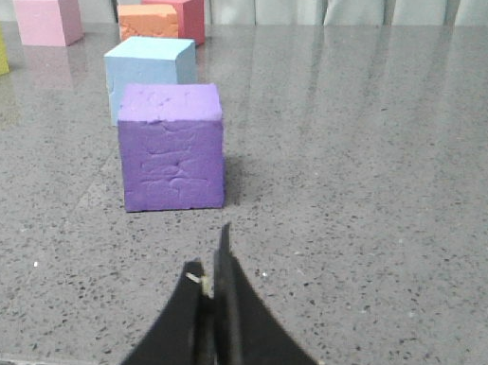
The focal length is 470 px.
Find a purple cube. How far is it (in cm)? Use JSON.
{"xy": [170, 122], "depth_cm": 25.4}
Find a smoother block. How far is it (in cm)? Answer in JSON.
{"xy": [142, 60], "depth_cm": 36.1}
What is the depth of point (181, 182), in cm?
27.1
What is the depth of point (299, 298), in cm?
21.6
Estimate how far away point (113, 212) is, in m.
0.280
